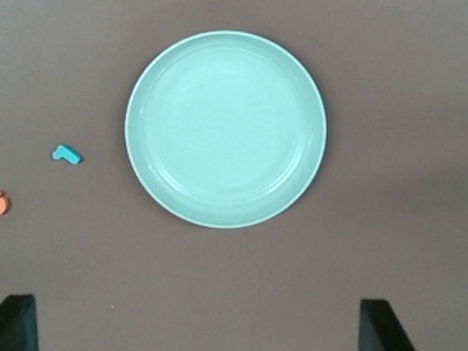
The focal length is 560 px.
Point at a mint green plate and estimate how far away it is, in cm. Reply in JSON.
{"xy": [225, 129], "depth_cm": 57.1}
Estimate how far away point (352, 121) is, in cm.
57.5
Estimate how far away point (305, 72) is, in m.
0.55
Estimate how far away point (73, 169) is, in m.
0.58
